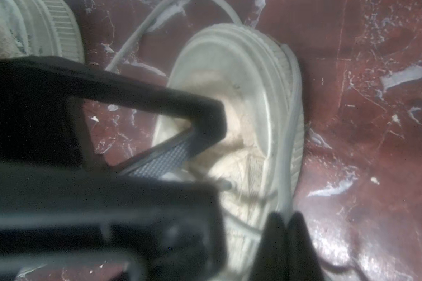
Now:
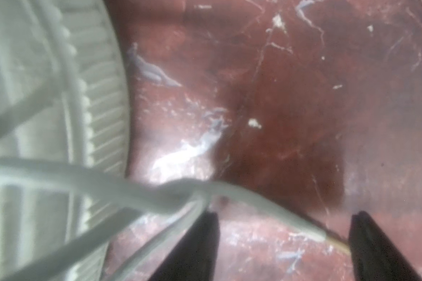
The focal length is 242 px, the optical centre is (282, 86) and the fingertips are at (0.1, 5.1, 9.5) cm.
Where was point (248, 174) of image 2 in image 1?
[368, 216]
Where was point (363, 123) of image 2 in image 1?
out of view
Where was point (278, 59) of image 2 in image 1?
[394, 141]
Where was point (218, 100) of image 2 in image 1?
[353, 161]
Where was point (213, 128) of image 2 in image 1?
[347, 178]
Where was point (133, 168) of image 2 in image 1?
[297, 193]
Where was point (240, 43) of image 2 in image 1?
[370, 129]
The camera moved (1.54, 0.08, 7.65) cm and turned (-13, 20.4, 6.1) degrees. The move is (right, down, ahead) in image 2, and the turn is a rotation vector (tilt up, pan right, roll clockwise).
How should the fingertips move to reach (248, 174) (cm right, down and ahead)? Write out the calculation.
Match in image 1: (368, 216)
Lens distortion: small
Corrected for the turn = (368, 216) rotated by (13, -20.4, -6.1) degrees = (284, 142)
Disparity in x = 284 - 248 = 36 px
Pixels from centre = 284 - 282 = 2 px
Depth = (focal length * move right - pixels from centre * move ahead) / disparity = (242 * 1.54 - 2 * 7.65) / 36 = (372.68 - 15.3) / 36 = 357.38 / 36 = 9.9 cm
Right of the camera ~ -1.4 cm
Down from the camera ~ 3.4 cm
From the fingertips = (right, down, depth) - fingertips = (-1.4, 3.4, 9.9) - (0.1, 5.1, 9.5) = (-1.5, -1.7, 0.4) cm
Between the fingers? maybe
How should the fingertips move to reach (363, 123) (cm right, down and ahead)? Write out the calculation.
Match in image 1: out of view, so can't triangulate
Depth ~ 10.5 cm
Right of the camera = (x - centre x) * depth / focal length = (363 - 282) * 10.5 / 242 = 3.5 cm
Down from the camera = (y - centre y) * depth / focal length = (123 - 86) * 10.5 / 242 = 1.6 cm
From the fingertips = (right, down, depth) - fingertips = (3.5, 1.6, 10.5) - (0.1, 5.1, 9.5) = (3.4, -3.5, 1.0) cm
Between the fingers? no
